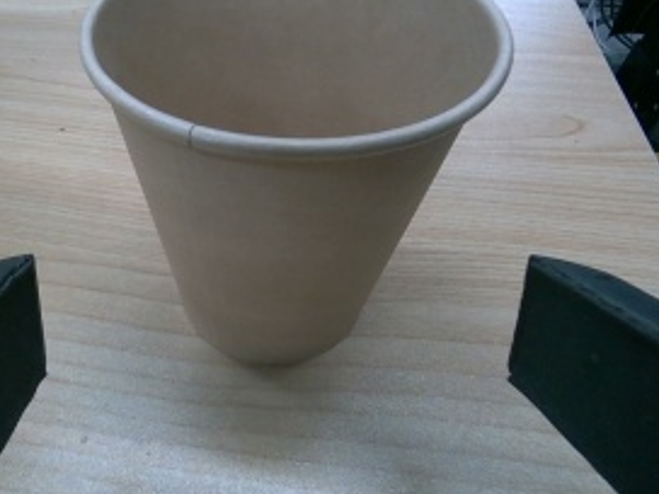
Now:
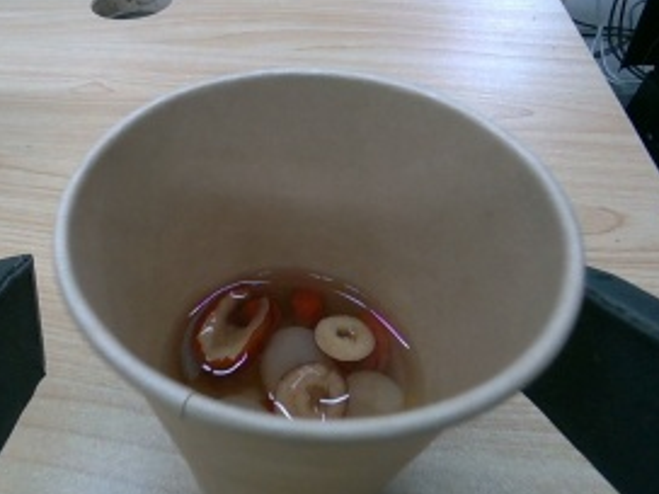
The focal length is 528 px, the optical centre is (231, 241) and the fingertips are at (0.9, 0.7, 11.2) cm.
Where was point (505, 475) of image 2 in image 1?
[460, 320]
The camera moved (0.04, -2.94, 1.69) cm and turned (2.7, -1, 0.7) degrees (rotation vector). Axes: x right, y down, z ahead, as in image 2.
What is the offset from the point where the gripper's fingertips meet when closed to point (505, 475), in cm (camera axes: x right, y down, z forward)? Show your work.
Same point in image 1: (460, 320)
Lens distortion: small
Corrected for the turn = (460, 320) rotated by (-2.7, 1, -0.7) degrees = (474, 343)
Disparity in y = 343 − 475 = -132 px
Pixels from centre = 343 − 241 = 102 px
Depth = (focal length × move down − pixels from centre × move ahead) ÷ disparity = (528 × (-2.94) − 102 × 1.69) ÷ (-132) = (-1552.32 − 172.38) ÷ (-132) = -1724.7 ÷ (-132) = 13.1 cm
Right of the camera = (x − centre x) × depth ÷ focal length = (505 − 231) × 13.1 ÷ 528 = 6.8 cm
Down from the camera = (y − centre y) × depth ÷ focal length = (475 − 241) × 13.1 ÷ 528 = 5.8 cm
From the fingertips = (right, down, depth) − fingertips = (6.8, 5.8, 13.1) − (0.9, 0.7, 11.2) = (5.9, 5.1, 1.9) cm
Would closing now pinch that exact spot? no
